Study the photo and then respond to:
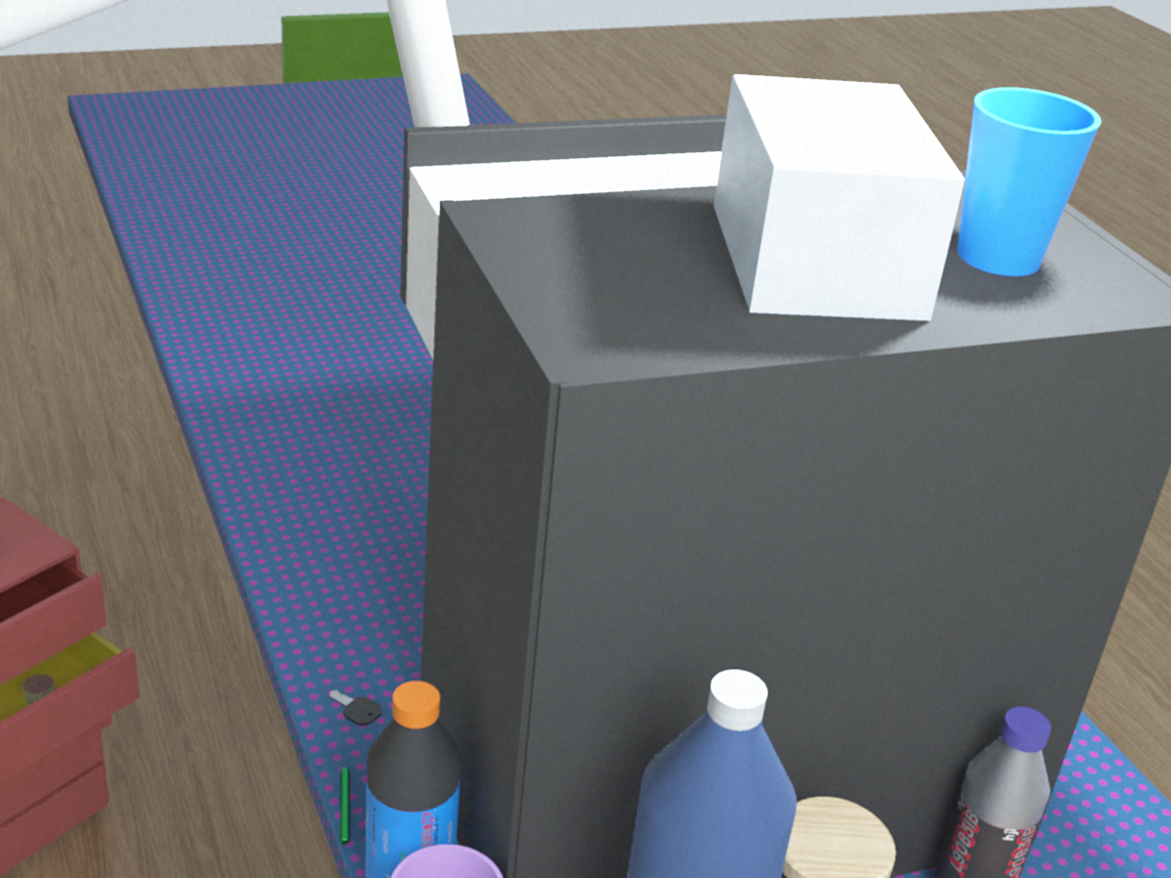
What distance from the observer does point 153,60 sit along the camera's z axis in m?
4.97

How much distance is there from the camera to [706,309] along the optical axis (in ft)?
2.79

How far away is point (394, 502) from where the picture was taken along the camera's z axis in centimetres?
144.7

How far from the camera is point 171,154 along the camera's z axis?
6.877ft

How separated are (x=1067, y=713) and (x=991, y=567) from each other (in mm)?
182

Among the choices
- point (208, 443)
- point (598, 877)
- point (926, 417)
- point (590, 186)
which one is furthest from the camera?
point (208, 443)

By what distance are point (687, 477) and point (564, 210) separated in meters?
0.22

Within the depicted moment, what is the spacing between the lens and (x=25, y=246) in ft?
12.41

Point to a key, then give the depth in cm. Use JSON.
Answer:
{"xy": [358, 708], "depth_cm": 120.1}

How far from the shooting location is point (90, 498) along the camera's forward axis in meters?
2.92

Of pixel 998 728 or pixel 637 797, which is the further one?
pixel 998 728

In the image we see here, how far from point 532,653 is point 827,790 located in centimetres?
27.8

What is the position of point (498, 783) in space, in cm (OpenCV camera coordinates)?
(-5.6, 22.2, 96.3)

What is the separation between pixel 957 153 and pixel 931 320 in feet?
13.99

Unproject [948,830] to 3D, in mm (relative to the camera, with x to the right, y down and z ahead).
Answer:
(257, 278, 1060)

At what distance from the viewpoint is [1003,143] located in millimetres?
879

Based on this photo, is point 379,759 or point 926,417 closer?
point 926,417

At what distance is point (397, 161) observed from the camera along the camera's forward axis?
2.15m
